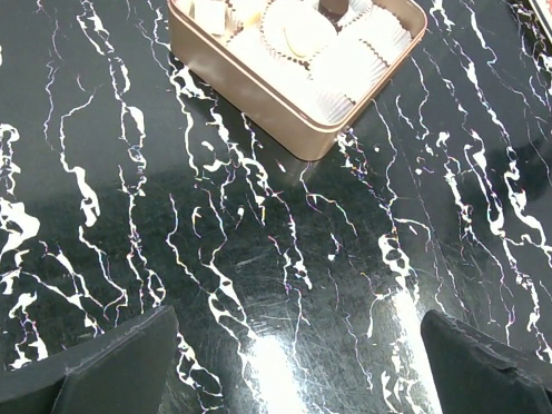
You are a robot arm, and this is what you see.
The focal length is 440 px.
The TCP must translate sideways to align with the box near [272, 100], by 2.8 centimeters left.
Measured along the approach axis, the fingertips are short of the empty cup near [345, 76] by 31.8 centimeters.
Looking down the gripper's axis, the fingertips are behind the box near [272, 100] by 25.7 centimeters.
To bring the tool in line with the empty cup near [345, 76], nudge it right.
